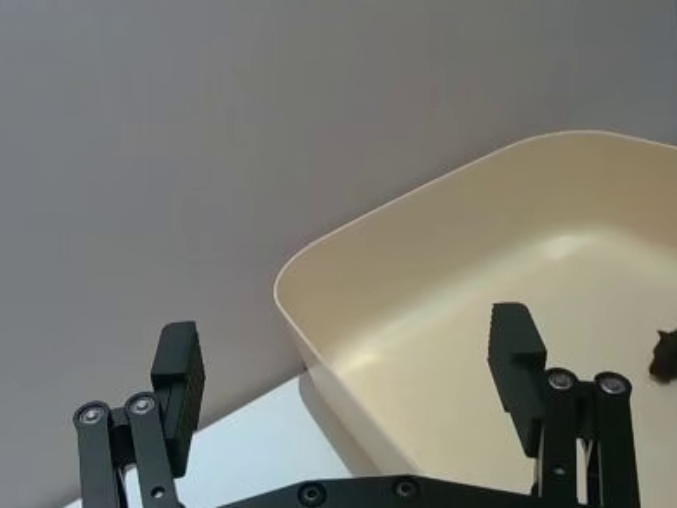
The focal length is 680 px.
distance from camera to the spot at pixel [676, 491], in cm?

Roughly 31.0 cm from the viewpoint.

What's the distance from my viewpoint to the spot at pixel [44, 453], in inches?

I'd say 14.9 in.

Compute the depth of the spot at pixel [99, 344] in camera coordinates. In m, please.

Looks like 0.373 m.

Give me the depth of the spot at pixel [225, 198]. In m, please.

Roughly 0.382 m.

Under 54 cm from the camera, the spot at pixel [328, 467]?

Yes.

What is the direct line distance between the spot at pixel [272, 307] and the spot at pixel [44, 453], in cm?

Somewhere around 15.0 cm.

